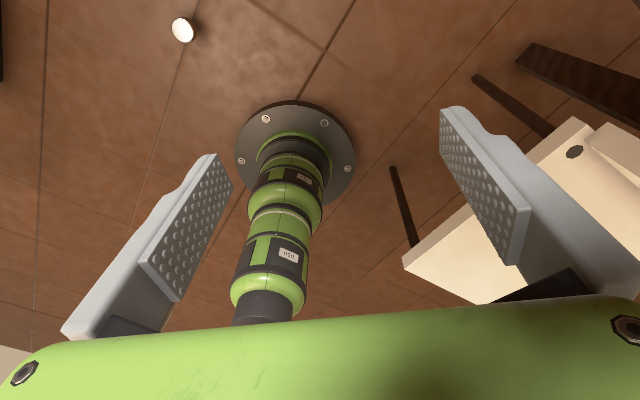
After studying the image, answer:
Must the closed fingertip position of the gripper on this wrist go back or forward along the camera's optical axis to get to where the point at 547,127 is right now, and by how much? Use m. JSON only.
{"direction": "forward", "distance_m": 0.425}

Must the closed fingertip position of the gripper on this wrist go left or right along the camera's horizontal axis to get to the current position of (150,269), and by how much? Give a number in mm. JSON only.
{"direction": "left", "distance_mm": 57}

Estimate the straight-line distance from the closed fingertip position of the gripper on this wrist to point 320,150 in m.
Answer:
0.809

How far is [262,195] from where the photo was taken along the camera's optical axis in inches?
30.02

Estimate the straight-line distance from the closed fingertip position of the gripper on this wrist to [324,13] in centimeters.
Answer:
81.2

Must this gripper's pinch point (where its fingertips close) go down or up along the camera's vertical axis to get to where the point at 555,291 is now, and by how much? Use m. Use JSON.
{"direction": "down", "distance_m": 0.041}

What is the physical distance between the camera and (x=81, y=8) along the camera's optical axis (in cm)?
81.4

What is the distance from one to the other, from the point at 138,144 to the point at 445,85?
3.449ft

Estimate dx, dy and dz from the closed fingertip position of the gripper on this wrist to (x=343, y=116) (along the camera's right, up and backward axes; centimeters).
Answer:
(7.4, 25.0, -82.7)

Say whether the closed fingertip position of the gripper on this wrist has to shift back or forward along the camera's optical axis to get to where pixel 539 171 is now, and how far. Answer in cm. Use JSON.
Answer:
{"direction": "back", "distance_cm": 6.2}

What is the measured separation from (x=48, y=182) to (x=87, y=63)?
22.83 inches

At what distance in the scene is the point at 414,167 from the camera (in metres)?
1.077

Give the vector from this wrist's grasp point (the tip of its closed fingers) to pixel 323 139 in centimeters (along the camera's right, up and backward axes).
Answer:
(0.8, 17.5, -82.9)

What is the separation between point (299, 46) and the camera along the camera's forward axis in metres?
0.851

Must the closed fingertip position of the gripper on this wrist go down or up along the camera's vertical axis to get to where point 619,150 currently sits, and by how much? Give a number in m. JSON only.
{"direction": "up", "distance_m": 0.051}

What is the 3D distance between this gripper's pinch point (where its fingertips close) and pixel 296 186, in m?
0.624

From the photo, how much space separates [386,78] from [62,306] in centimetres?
212.6

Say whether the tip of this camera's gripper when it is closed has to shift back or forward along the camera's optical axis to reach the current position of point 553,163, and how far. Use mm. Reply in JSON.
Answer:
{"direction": "forward", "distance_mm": 385}

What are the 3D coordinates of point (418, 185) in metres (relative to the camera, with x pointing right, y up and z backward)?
(0.372, 0.055, -1.123)

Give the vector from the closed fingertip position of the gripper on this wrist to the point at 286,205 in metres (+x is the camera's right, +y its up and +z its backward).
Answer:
(-0.085, -0.036, -0.583)
